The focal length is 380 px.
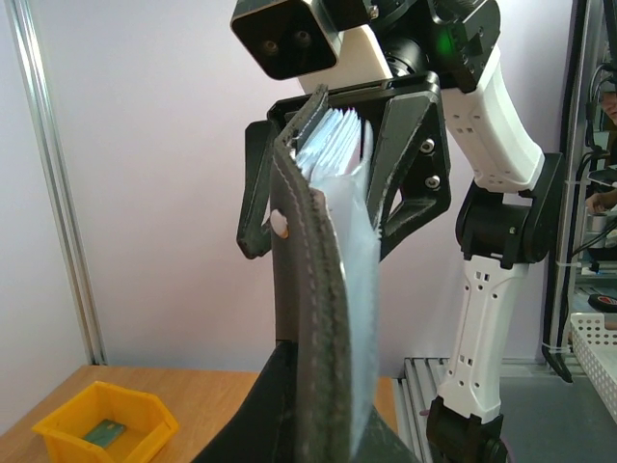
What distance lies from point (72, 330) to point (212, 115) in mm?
578

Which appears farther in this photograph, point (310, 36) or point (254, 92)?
point (254, 92)

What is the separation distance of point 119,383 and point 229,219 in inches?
16.53

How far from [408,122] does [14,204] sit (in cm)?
80.1

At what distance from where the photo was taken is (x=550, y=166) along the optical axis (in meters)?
0.412

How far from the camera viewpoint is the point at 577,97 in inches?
24.66

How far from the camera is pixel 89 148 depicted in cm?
77.8

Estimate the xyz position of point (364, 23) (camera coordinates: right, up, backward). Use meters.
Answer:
(0.027, 0.092, -0.169)

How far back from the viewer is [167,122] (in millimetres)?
749

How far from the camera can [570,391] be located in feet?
2.232

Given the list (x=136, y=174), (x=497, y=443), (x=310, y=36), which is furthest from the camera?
(x=136, y=174)

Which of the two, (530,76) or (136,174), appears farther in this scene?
(136,174)

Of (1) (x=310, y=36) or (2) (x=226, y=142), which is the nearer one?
(1) (x=310, y=36)

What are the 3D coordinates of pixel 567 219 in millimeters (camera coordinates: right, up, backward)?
(472, 17, -674)

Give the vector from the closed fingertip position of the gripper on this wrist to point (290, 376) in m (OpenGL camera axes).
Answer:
(-0.004, 0.005, 0.022)

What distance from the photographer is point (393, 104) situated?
0.177 m

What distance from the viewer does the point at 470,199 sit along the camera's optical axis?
1.452 ft

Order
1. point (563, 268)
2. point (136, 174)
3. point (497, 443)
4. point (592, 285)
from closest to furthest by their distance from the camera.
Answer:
point (497, 443) < point (563, 268) < point (136, 174) < point (592, 285)

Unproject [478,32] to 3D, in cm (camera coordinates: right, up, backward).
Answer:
(12.6, 14.3, -27.2)

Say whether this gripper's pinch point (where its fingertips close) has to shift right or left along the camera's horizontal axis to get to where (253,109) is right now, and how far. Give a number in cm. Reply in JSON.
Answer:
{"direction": "left", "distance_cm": 10.1}

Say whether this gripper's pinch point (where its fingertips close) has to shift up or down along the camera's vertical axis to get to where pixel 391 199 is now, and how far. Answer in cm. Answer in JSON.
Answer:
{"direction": "up", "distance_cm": 4.7}

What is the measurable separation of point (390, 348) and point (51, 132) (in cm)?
84.1

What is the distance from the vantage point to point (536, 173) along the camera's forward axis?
404mm

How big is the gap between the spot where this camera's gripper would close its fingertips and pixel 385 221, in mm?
84

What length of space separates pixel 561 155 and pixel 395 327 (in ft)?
1.612

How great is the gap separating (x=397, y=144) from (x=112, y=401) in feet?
2.358

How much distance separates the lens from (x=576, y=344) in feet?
2.357
